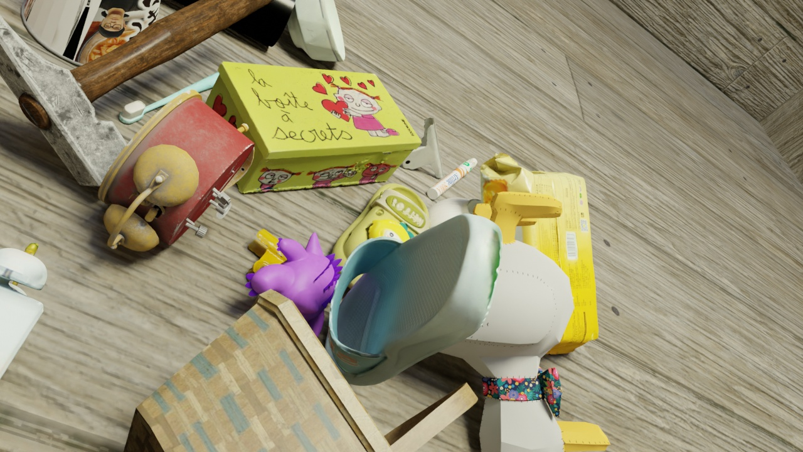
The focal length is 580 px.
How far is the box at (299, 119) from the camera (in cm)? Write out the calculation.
Opposite edges: (214, 111), (401, 111)
True span ≈ 21.2 cm
Apparent span = 401 − 214 = 187 px
Distance = focal length × true span / apparent span = 580 × 21.2 / 187 = 65.8 cm
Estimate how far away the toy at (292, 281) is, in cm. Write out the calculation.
Opposite edges: (245, 275), (323, 322)
True span ≈ 8.0 cm
Apparent span = √((323 − 245)² + (322 − 275)²) = 91 px
Distance = focal length × true span / apparent span = 580 × 8.0 / 91 = 51.0 cm
